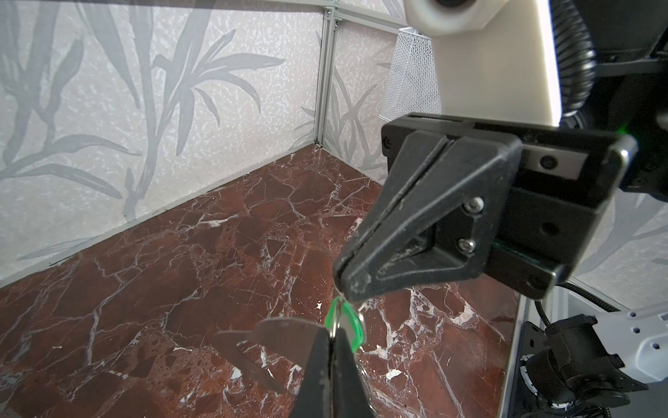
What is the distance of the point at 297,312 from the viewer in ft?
1.39

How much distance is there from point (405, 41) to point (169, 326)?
705mm

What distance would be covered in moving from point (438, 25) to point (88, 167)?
595mm

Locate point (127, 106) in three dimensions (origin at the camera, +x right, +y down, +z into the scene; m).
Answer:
(-0.378, -0.175, 0.431)

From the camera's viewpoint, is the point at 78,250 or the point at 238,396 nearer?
the point at 238,396

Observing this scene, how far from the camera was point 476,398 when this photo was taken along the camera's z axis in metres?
0.37

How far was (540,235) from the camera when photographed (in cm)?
10.3

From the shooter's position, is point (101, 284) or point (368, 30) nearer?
point (101, 284)

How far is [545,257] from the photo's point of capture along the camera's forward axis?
0.345 ft

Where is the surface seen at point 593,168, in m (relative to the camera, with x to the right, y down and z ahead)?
(0.096, -0.014, 0.087)

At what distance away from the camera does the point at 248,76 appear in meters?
0.59

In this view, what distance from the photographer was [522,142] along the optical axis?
10.2 centimetres

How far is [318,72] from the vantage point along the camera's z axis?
757 mm

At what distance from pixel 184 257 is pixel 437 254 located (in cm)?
49.5

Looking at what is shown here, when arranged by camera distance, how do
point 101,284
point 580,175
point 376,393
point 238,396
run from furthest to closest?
1. point 101,284
2. point 376,393
3. point 238,396
4. point 580,175

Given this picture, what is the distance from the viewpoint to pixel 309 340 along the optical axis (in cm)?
9.5

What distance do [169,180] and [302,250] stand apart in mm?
354

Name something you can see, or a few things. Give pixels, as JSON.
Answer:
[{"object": "green key", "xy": [352, 326]}]
